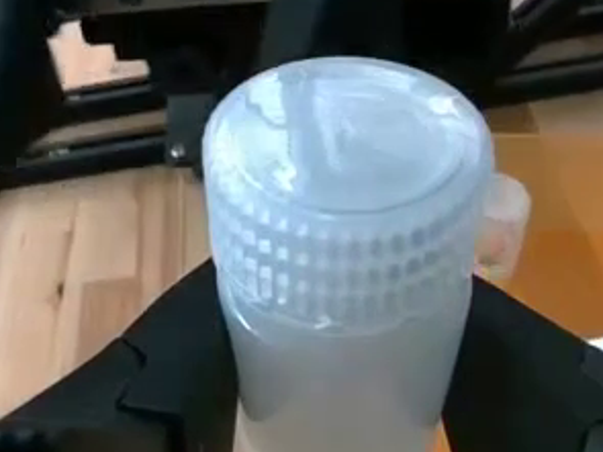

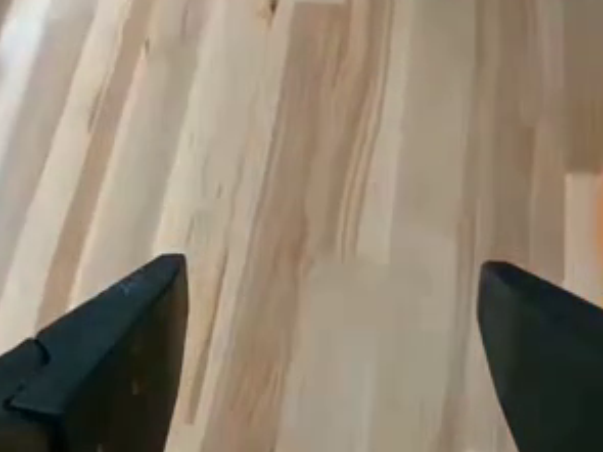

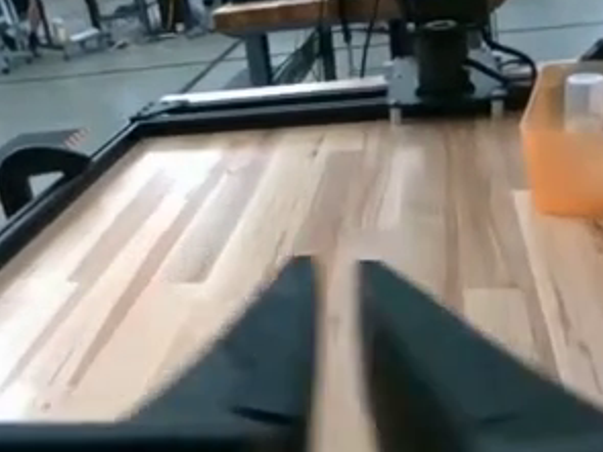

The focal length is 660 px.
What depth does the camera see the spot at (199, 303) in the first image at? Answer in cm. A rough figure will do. 9
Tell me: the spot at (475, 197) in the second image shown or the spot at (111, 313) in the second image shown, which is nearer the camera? spot at (111, 313) in the second image shown
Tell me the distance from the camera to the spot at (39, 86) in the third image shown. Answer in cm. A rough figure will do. 475
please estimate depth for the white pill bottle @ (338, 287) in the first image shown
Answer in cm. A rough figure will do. 7
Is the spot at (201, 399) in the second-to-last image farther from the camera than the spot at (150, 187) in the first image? No
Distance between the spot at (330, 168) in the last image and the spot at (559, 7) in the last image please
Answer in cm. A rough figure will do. 374
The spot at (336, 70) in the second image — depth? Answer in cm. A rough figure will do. 40
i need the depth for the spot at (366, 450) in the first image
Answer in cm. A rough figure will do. 9
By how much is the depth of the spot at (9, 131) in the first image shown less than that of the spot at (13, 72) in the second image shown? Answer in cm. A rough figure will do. 32
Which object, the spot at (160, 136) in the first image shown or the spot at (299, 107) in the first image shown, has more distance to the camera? spot at (160, 136) in the first image shown
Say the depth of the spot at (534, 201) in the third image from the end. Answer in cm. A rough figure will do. 37
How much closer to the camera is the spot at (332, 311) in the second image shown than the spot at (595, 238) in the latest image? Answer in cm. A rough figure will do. 11
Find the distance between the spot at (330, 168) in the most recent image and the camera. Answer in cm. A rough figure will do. 63
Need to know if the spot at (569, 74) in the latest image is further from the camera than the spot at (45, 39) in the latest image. No
